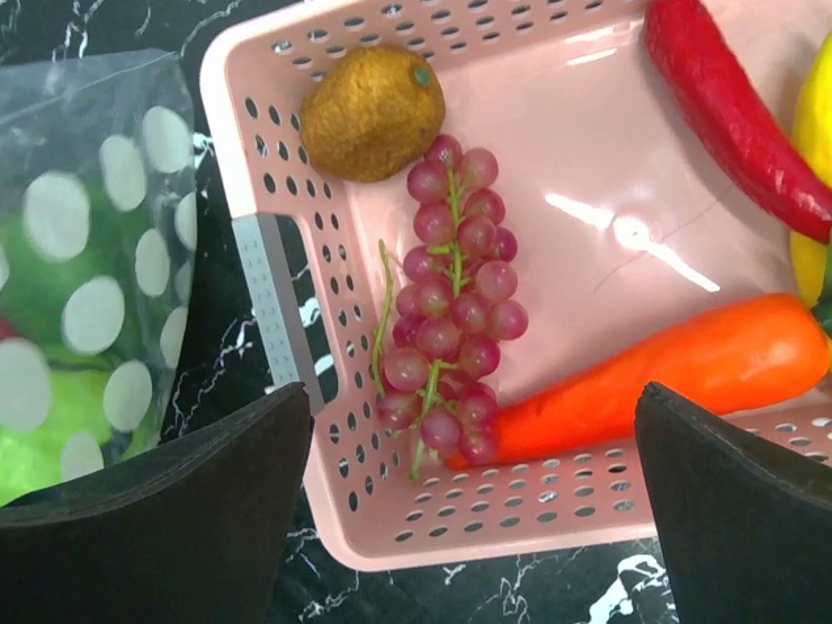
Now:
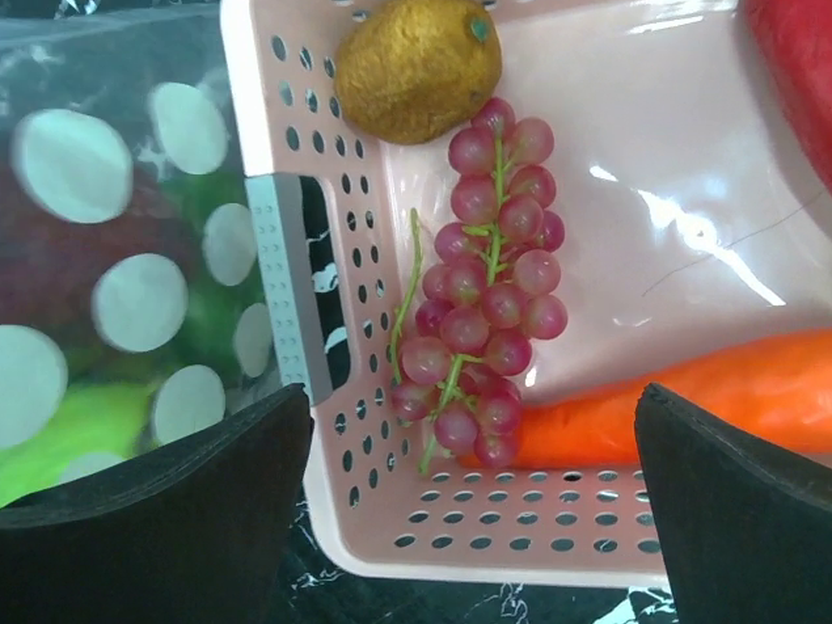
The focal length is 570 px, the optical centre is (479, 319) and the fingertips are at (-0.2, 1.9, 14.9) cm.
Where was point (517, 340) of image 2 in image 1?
[485, 343]
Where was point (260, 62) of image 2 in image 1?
[237, 121]
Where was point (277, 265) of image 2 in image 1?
[265, 293]
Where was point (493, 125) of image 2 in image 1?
[443, 157]
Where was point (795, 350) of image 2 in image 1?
[726, 320]
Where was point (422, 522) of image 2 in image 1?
[418, 519]
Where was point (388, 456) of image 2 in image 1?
[380, 466]
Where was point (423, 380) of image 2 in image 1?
[405, 387]
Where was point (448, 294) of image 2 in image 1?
[420, 308]
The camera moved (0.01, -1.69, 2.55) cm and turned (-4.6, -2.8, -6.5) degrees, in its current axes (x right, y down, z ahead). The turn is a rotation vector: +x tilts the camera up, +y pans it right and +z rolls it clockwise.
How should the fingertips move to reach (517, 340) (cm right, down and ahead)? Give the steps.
In image 1: (485, 343)
Lens distortion: small
With the camera's turn undone = (485, 343) rotated by (4.6, 2.8, 6.5) degrees = (513, 299)
Parallax in y = 299 - 340 = -41 px
Pixels from centre = 299 - 319 = -20 px
Depth = (focal length · move down - pixels from centre · move ahead) / parallax = (570 · (-1.69) - (-20) · 2.55) / (-41) = (-963.3 - (-51)) / (-41) = -912.3 / (-41) = 22.3 cm
Right of the camera = (x - centre x) · depth / focal length = (517 - 479) · 22.3 / 570 = 1.5 cm
Down from the camera = (y - centre y) · depth / focal length = (340 - 319) · 22.3 / 570 = 0.8 cm
From the fingertips = (right, down, depth) - fingertips = (1.5, 0.8, 22.3) - (-0.2, 1.9, 14.9) = (1.7, -1.1, 7.4) cm
Between the fingers? no
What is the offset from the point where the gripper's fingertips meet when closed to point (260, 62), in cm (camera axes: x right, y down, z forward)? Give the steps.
In image 1: (237, 121)
Lens distortion: small
With the camera's turn undone = (237, 121) rotated by (4.6, 2.8, 6.5) degrees = (288, 47)
Parallax in x = 288 - 260 = 28 px
Pixels from centre = 288 - 479 = -191 px
Depth = (focal length · move right - pixels from centre · move ahead) / parallax = (570 · 0.01 - (-191) · 2.55) / 28 = (5.7 - (-487.05)) / 28 = 492.75 / 28 = 17.6 cm
Right of the camera = (x - centre x) · depth / focal length = (260 - 479) · 17.6 / 570 = -6.8 cm
Down from the camera = (y - centre y) · depth / focal length = (62 - 319) · 17.6 / 570 = -7.9 cm
From the fingertips = (right, down, depth) - fingertips = (-6.8, -7.9, 17.6) - (-0.2, 1.9, 14.9) = (-6.6, -9.8, 2.7) cm
Between the fingers? no
